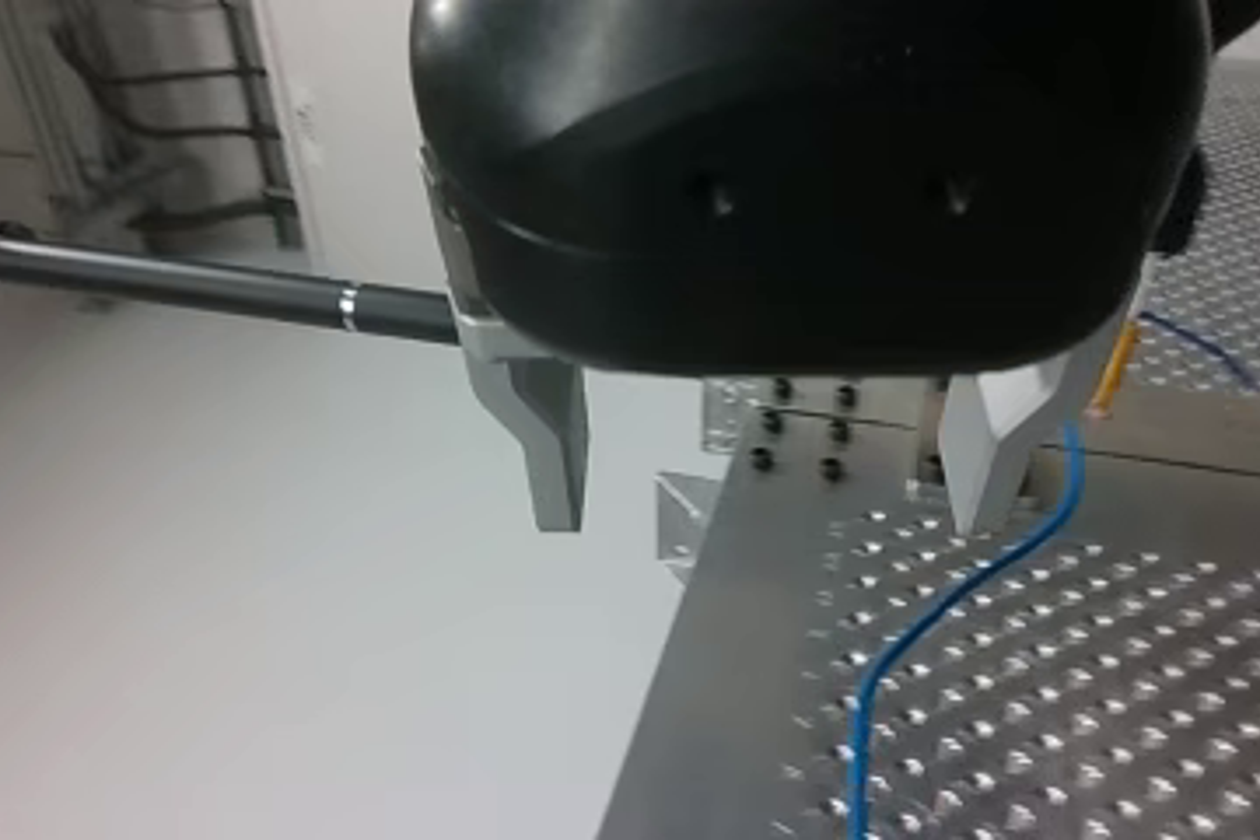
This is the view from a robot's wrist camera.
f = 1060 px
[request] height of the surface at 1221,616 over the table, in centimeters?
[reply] about 0.0 cm
